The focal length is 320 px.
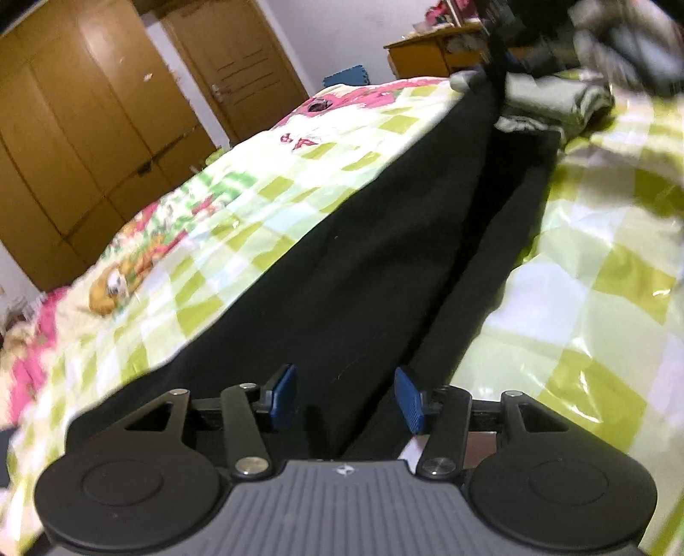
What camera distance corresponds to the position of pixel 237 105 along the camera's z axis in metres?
2.31

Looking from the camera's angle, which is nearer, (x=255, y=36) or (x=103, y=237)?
(x=103, y=237)

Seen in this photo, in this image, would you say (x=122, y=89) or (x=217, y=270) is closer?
(x=217, y=270)

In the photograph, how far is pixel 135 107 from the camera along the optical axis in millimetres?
1484

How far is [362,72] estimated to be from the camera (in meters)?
2.00

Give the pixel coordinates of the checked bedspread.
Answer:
(256, 205)

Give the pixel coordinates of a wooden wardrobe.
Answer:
(86, 128)

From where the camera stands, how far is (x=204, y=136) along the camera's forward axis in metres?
1.88

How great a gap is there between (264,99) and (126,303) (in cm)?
260.1

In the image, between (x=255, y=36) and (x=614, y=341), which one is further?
(x=255, y=36)

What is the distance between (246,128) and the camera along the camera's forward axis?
244.6 centimetres

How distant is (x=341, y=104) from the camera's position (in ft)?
3.44

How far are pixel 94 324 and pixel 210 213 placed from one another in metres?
0.39

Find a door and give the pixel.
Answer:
(240, 64)

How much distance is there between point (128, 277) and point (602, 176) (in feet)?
2.62

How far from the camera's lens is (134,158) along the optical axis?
162.2 centimetres

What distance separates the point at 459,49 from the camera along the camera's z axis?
1022 millimetres

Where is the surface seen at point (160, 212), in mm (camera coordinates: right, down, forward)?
(-566, -246, 854)

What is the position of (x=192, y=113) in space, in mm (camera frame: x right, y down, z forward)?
(-1030, -1216, 1751)

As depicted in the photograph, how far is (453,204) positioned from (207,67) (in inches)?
111.22
